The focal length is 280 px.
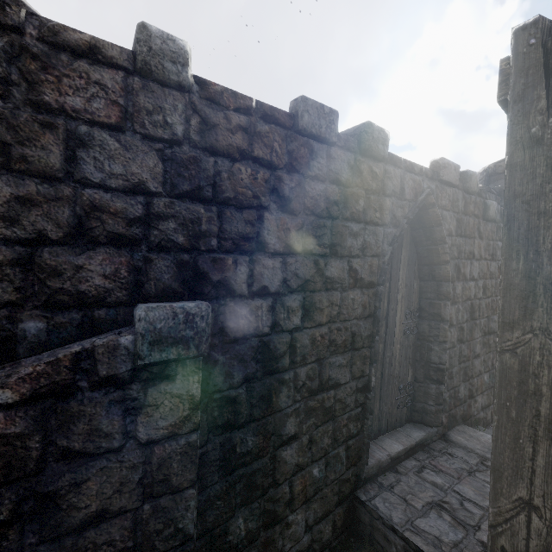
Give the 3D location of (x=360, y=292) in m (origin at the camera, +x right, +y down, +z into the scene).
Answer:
(1.10, 0.22, 3.61)

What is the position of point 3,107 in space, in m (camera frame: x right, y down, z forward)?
(-1.62, -1.00, 1.64)

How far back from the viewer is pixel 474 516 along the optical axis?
3533mm

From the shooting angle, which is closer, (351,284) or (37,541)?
(37,541)

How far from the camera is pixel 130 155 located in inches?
78.1

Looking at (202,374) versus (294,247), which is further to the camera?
(294,247)

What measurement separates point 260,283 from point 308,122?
169 centimetres

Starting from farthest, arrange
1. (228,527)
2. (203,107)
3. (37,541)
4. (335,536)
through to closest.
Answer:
1. (335,536)
2. (228,527)
3. (203,107)
4. (37,541)

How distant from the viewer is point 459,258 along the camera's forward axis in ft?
16.9

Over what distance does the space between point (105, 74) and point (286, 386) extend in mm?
3073

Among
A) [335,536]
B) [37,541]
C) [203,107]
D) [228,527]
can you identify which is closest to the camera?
[37,541]

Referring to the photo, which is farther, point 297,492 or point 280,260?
point 297,492

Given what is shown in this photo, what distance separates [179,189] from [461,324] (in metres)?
5.70

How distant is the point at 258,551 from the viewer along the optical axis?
111 inches

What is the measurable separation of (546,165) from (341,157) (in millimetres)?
2245

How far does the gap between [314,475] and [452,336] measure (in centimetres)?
364

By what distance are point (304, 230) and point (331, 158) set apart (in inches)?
35.5

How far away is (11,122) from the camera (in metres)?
1.66

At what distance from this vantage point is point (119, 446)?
71.7 inches

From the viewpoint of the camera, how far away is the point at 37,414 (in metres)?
1.58

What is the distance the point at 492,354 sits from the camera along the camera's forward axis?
6289 mm

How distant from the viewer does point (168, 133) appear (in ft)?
6.91

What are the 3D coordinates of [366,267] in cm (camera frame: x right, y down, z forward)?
(120, -11, 364)
